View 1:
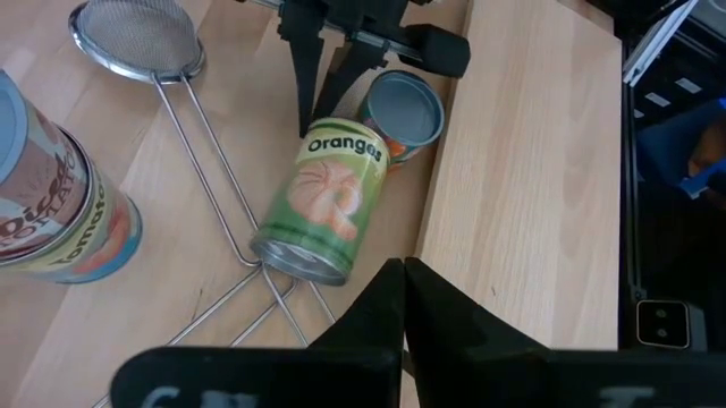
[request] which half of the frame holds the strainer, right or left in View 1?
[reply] Left
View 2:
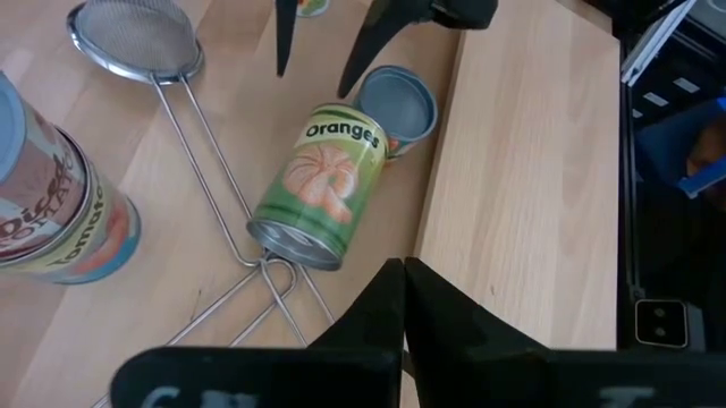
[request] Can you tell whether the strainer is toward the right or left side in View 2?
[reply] Left
